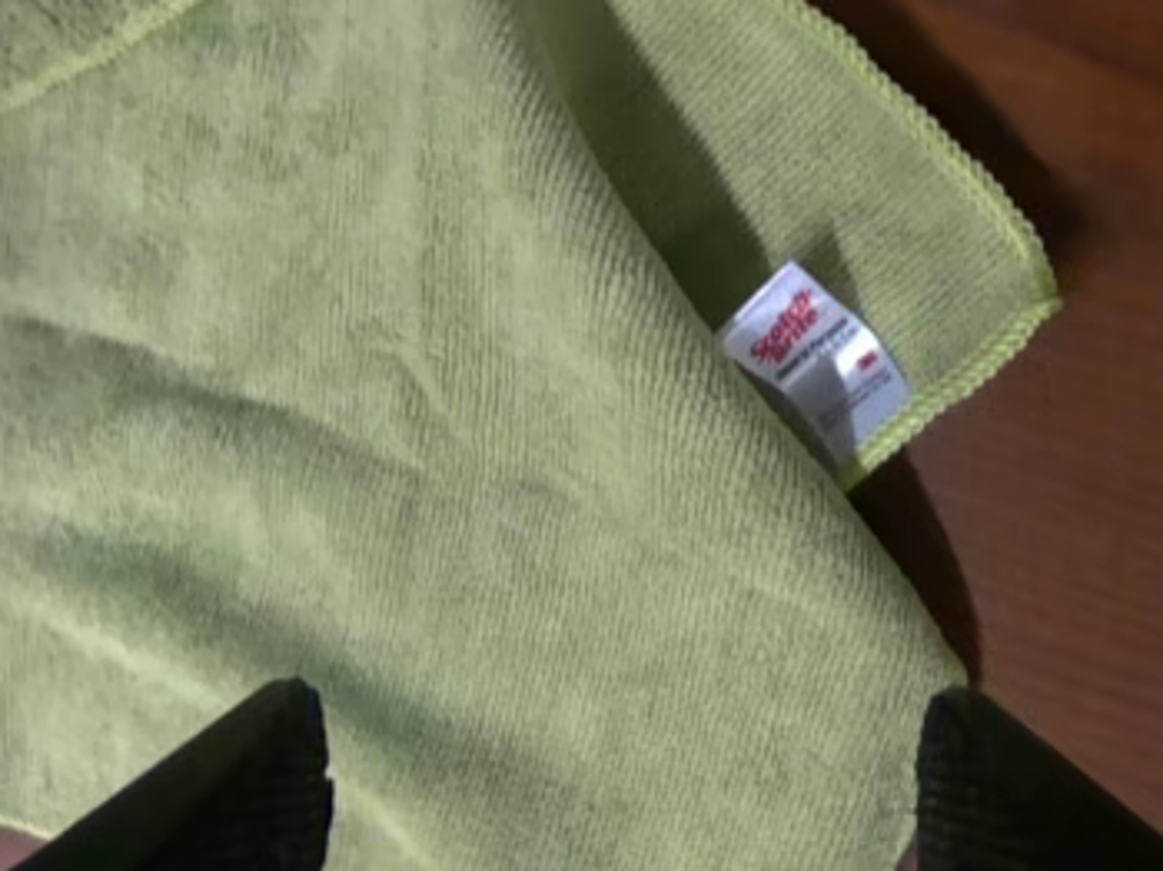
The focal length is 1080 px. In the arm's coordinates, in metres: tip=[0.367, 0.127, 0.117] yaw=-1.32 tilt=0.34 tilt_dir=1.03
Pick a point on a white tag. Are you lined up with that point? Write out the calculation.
White tag: at (799, 340)
Going straight down, the gripper lands at: (767, 438)
Gap right in the image ≈ 0.006 m
Gap up in the image ≈ 0.018 m
Image right, in the arm's axes = (cos(yaw), sin(yaw)) = (cos(-1.32), sin(-1.32)) = (0.248, -0.969)
Image up, in the arm's axes = (-sin(yaw), cos(yaw)) = (0.969, 0.248)
Move = gap right * image right + gap up * image up = 0.006 * (0.248, -0.969) + 0.018 * (0.969, 0.248) = (0.019, -0.001) m
Goal = tip + move = (0.367, 0.127) + (0.019, -0.001) = (0.386, 0.126) m
Length of the move = sqrt(0.019^2 + (-0.001)^2) = 0.019 m
Lined up (within 0.02 m)? 0.019 < 0.02, so yes
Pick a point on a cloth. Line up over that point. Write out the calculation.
Cloth: at (333, 137)
Going straight down, the gripper lands at: (767, 438)
Gap right in the image ≈ -0.090 m
Gap up in the image ≈ 0.057 m
Image right, in the arm's axes = (cos(yaw), sin(yaw)) = (cos(-1.32), sin(-1.32)) = (0.248, -0.969)
Image up, in the arm's axes = (-sin(yaw), cos(yaw)) = (0.969, 0.248)
Move = gap right * image right + gap up * image up = -0.090 * (0.248, -0.969) + 0.057 * (0.969, 0.248) = (0.033, 0.101) m
Goal = tip + move = (0.367, 0.127) + (0.033, 0.101) = (0.400, 0.228) m
Length of the move = sqrt(0.033^2 + 0.101^2) = 0.106 m
Lined up before moving (within 0.02 m)? 0.106 >= 0.02, so no
